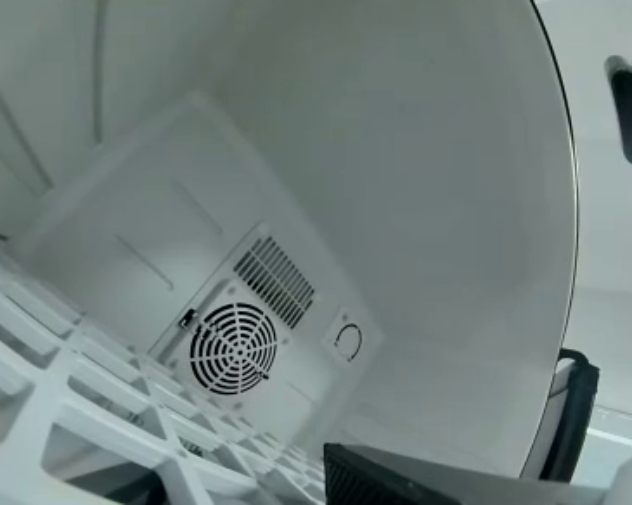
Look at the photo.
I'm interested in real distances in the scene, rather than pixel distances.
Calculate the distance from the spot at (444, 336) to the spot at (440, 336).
approx 0.4 centimetres
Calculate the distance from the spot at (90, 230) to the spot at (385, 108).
approx 19.1 centimetres
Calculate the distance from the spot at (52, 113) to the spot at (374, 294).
approx 29.1 centimetres
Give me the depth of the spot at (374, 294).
The spot at (374, 294) sits about 28.5 centimetres away.
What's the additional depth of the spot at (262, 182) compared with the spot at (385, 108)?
Roughly 8.1 centimetres farther from the camera.
